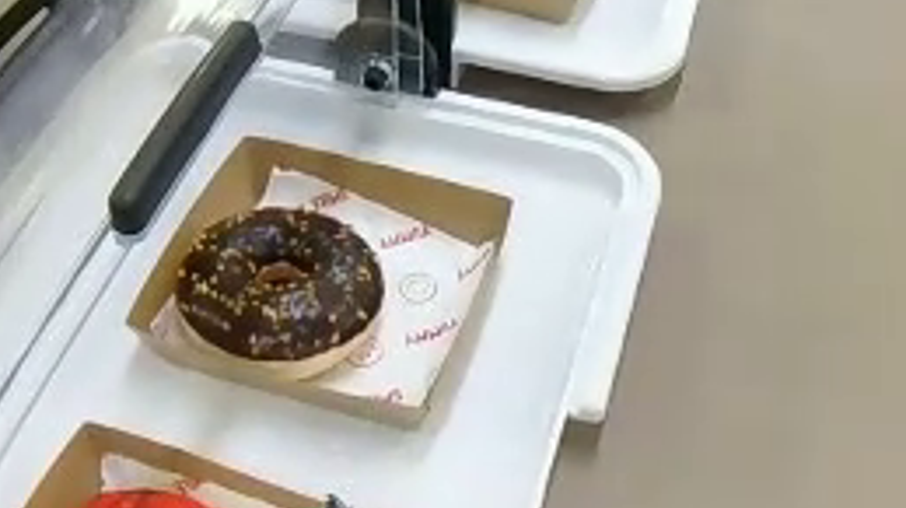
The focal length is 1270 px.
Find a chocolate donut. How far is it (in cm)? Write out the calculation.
Position in the image: (281, 289)
Opposite edges: (187, 255), (376, 319)
Size in pixels = √((376 − 187)² + (319 − 255)²) = 200 px
Actual size ≈ 8.9 cm
Depth = focal length × actual size / size in pixels = 1270 × 8.9 / 200 = 56.5 cm
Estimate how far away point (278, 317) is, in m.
0.520
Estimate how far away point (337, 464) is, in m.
0.508
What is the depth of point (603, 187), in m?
0.637
